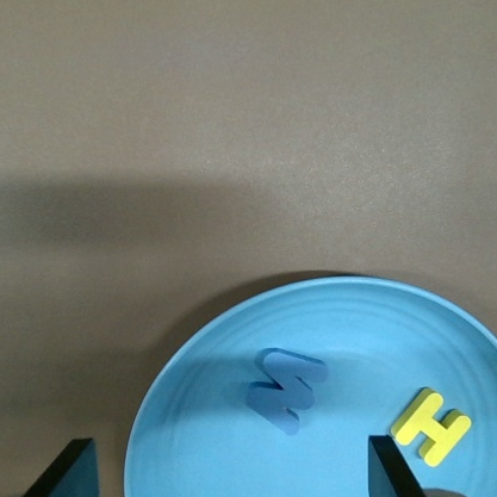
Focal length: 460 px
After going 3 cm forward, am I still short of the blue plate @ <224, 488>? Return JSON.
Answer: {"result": true}
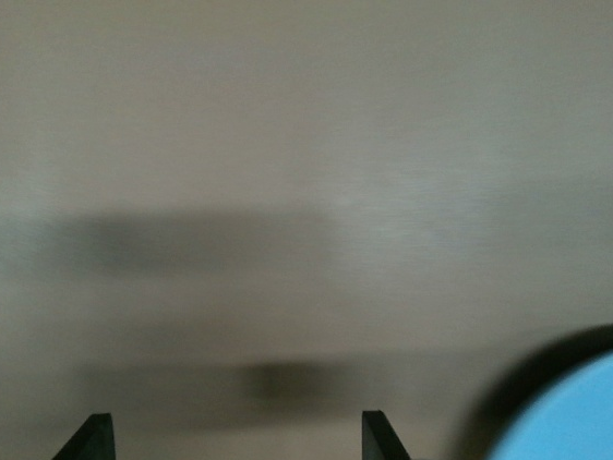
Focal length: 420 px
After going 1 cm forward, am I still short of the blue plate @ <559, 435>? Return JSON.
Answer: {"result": true}
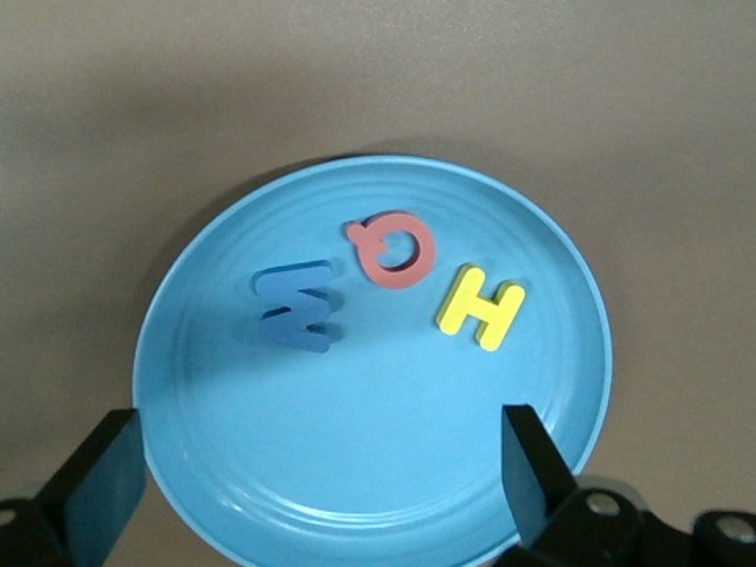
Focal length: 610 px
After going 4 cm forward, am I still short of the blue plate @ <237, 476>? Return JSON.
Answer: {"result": true}
